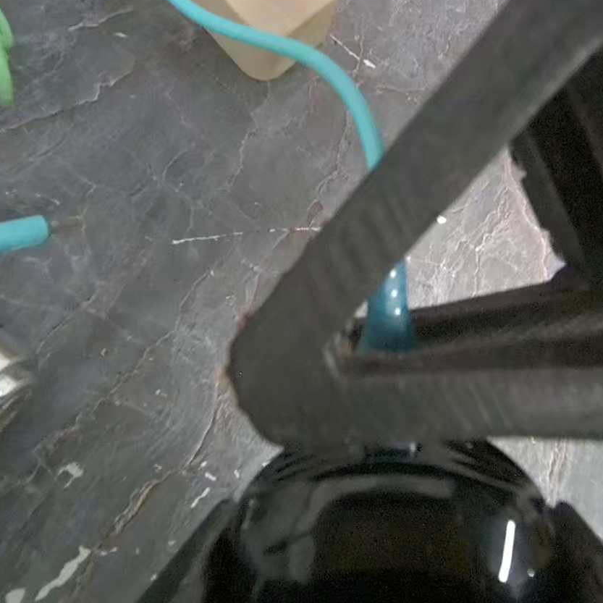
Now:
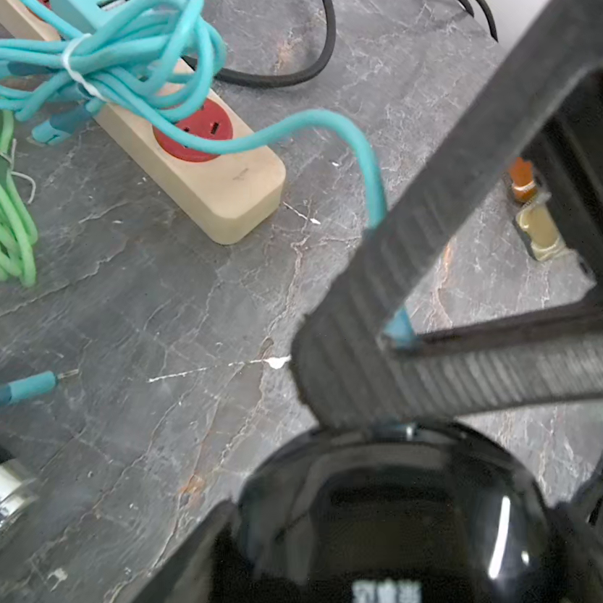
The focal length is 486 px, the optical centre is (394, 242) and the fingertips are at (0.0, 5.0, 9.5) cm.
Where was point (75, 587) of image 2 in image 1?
[94, 485]
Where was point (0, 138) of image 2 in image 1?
out of view
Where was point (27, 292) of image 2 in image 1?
[5, 115]
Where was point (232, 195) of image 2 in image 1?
[268, 11]
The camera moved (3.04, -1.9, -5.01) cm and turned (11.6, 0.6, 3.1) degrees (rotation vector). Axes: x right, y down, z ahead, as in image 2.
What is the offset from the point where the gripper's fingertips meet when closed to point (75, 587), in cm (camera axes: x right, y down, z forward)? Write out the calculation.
Same point in image 1: (94, 485)
Lens distortion: small, but non-square pixels can throw off triangulation
Estimated depth ~ 16.9 cm
Right of the camera ~ -11.1 cm
Down from the camera ~ 11.2 cm
Offset = (right, down, depth) - fingertips = (-11.1, 11.2, 16.9) - (0.0, 5.0, 9.5) = (-11.1, 6.2, 7.4) cm
Between the fingers? no
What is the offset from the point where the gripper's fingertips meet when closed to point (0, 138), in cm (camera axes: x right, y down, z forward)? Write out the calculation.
Same point in image 1: out of view, so can't triangulate
Estimated depth ~ 20.7 cm
Right of the camera ~ -16.8 cm
Down from the camera ~ -4.2 cm
Offset = (right, down, depth) - fingertips = (-16.8, -4.2, 20.7) - (0.0, 5.0, 9.5) = (-16.8, -9.2, 11.2) cm
Between the fingers? no
